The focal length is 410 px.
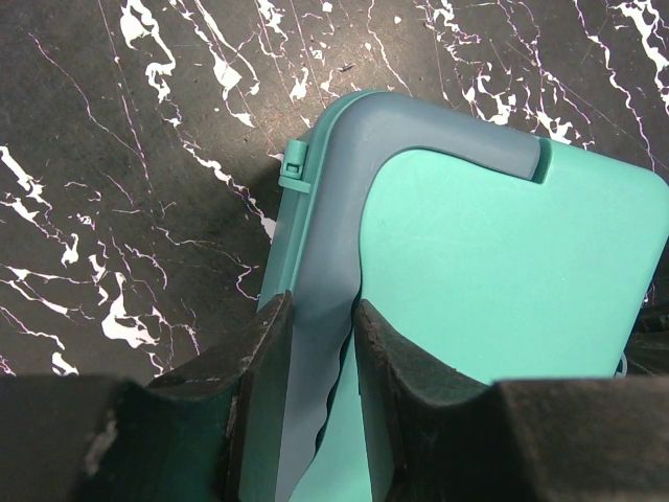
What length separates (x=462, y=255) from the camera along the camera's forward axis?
0.490 ft

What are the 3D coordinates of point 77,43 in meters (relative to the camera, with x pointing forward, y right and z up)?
(0.249, -0.153, 0.130)

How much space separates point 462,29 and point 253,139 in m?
0.166

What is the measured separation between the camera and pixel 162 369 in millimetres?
302

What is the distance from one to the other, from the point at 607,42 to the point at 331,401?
13.28 inches

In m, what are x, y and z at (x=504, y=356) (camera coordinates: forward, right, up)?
(0.164, 0.071, -0.041)

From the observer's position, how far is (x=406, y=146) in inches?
5.38

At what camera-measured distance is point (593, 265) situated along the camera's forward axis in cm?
16.1

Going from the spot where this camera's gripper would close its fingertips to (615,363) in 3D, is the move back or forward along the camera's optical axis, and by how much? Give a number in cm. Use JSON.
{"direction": "forward", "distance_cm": 2.7}

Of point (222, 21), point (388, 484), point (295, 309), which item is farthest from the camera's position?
point (222, 21)

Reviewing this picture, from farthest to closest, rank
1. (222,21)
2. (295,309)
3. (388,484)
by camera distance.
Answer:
(222,21), (295,309), (388,484)

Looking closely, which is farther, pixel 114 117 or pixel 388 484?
pixel 114 117

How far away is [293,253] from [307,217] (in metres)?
0.017

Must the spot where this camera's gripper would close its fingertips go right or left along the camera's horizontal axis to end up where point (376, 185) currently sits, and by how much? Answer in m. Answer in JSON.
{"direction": "right", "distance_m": 0.018}

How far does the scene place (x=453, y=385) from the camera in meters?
0.073

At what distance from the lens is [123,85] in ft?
0.846

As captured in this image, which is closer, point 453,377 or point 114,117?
point 453,377

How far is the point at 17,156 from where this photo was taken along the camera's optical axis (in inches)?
10.08

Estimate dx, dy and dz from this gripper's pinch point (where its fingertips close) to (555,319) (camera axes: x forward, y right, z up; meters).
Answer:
(0.015, 0.094, -0.007)

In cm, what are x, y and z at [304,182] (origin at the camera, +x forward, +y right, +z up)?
(15.4, -0.8, 2.7)

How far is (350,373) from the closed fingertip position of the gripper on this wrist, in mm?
28

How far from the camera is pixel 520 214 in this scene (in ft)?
0.491

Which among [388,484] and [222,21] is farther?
[222,21]

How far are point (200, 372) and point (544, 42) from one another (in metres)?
0.337

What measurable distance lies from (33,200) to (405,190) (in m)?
0.250

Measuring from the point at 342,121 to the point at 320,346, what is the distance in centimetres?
7.8

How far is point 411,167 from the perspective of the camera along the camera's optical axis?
13.8 centimetres
